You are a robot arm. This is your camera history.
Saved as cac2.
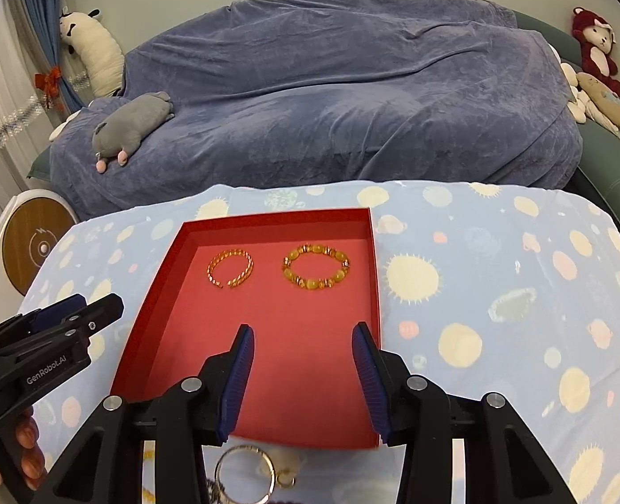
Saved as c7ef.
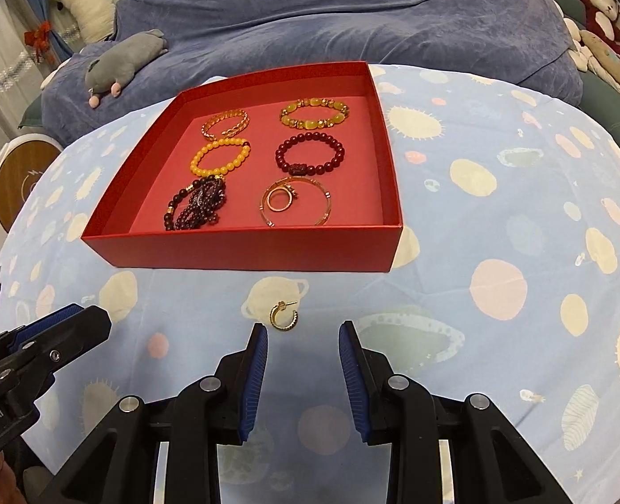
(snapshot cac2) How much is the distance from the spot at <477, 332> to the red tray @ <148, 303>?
Approximately 353 millimeters

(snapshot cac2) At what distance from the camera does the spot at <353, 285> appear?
Approximately 297 millimeters

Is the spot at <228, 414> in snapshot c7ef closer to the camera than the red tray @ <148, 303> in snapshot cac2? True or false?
True

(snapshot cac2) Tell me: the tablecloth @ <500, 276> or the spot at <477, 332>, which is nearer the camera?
The spot at <477, 332>

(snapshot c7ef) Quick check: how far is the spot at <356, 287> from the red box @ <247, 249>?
Approximately 72 millimeters

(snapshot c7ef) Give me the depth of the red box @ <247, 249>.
Approximately 166 millimeters

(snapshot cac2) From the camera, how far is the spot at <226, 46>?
Approximately 958 millimeters

